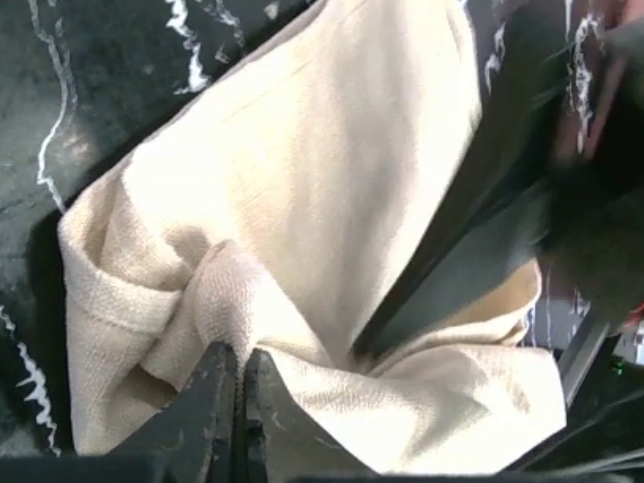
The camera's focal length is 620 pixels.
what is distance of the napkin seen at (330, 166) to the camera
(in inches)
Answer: 8.3 inches.
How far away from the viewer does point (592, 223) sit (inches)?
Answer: 7.4 inches.
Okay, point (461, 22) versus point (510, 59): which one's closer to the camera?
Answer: Point (510, 59).
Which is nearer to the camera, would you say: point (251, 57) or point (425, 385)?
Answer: Point (251, 57).
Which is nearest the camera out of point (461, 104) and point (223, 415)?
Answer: Point (223, 415).
